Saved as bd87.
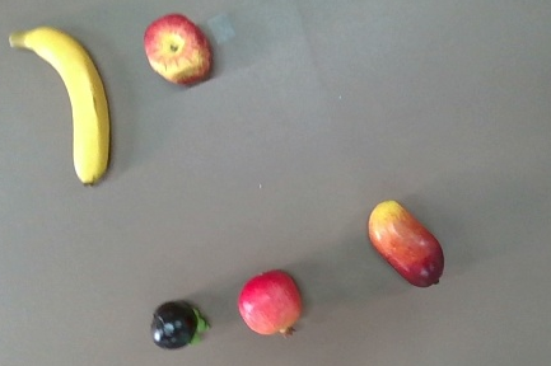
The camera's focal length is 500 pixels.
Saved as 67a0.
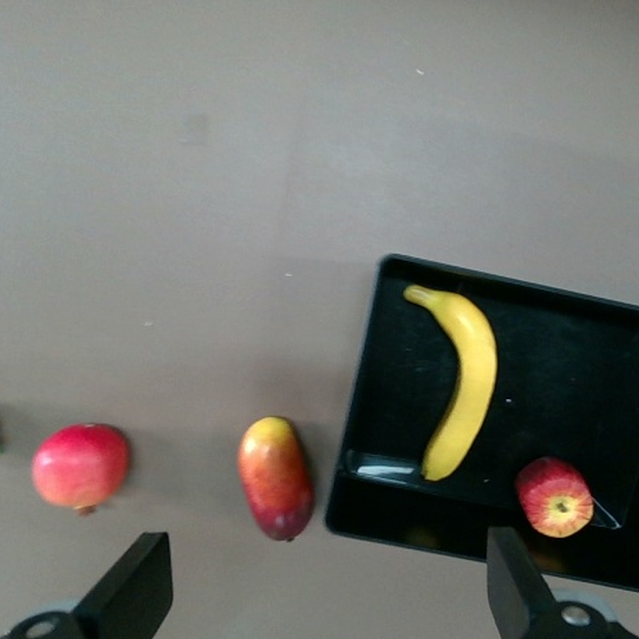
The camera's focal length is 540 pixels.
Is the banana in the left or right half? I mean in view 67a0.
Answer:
right
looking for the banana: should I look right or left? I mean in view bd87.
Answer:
left
